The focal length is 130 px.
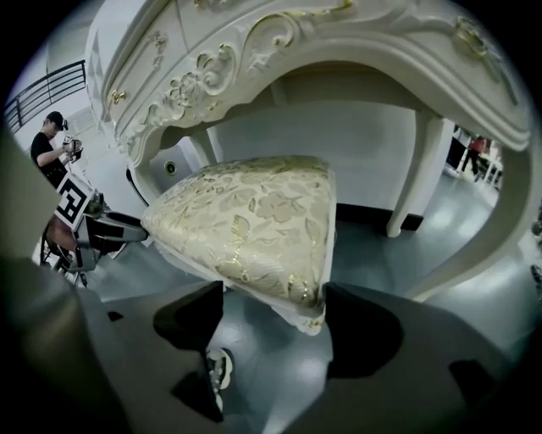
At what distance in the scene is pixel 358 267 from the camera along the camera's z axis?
0.439 meters

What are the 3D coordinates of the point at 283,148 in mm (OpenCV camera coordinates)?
(39, -298, 510)

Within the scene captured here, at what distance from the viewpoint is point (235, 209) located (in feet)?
0.343

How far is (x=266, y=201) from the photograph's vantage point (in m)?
0.107

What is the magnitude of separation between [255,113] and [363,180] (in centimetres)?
52.9

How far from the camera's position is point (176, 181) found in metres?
0.586

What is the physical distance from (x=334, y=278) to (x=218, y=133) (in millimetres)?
843

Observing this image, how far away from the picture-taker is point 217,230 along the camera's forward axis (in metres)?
0.096

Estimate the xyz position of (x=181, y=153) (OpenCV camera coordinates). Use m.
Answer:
(-0.531, -0.374, 0.594)

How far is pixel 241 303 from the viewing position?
0.417 metres

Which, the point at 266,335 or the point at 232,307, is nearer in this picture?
the point at 266,335

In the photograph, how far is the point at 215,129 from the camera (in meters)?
0.536

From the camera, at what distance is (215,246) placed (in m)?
0.089

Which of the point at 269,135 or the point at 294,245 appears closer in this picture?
the point at 294,245

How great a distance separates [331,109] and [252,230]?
50.0 centimetres

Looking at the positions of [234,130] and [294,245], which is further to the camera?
[234,130]

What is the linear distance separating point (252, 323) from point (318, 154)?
67.4 cm
